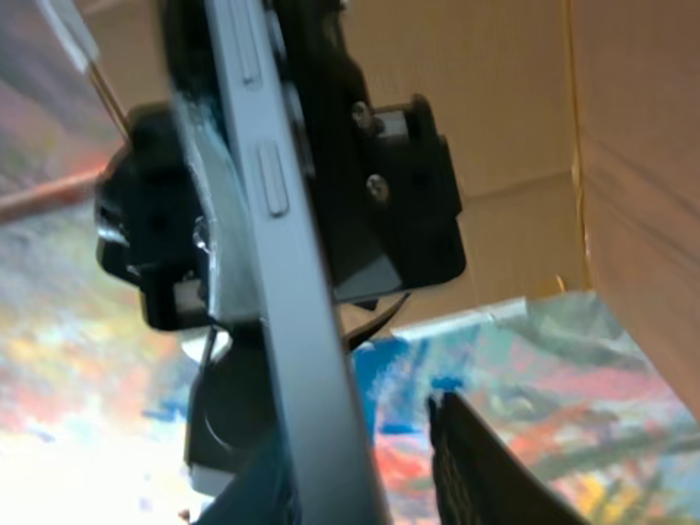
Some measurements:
The 3D distance between the surface at <248, 117> and the surface at <295, 267> comes to 1.1 inches.
Between the surface at <96, 115> and the surface at <678, 191>, the one that lies farther from the camera is the surface at <96, 115>.
From the viewpoint of this photo, the surface at <620, 474> is 40.3 inches away.
